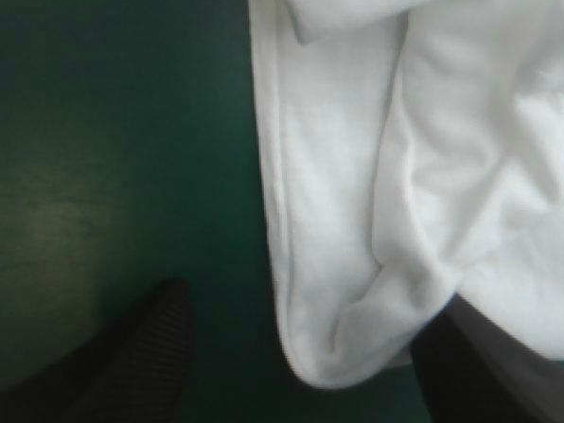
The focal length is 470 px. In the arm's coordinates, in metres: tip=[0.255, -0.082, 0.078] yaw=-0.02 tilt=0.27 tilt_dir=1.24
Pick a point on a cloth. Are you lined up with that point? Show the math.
Cloth: pixel (431, 145)
Where the gripper would land: (305, 310)
Error right in the image: about 0.031 m
Error up in the image: about 0.042 m
Image right, in the arm's axes = (cos(yaw), sin(yaw)) = (cos(-0.02), sin(-0.02)) = (1.000, -0.020)
Image up, in the arm's axes = (-sin(yaw), cos(yaw)) = (0.020, 1.000)
Move = error right * image right + error up * image up = 0.031 * (1.000, -0.020) + 0.042 * (0.020, 1.000) = (0.032, 0.041) m
Target = tip + move = (0.255, -0.082) + (0.032, 0.041) = (0.287, -0.041) m
Length of the move = sqrt(0.032^2 + 0.041^2) = 0.052 m
Lined up (within 0.02 m)? 0.052 >= 0.02, so no
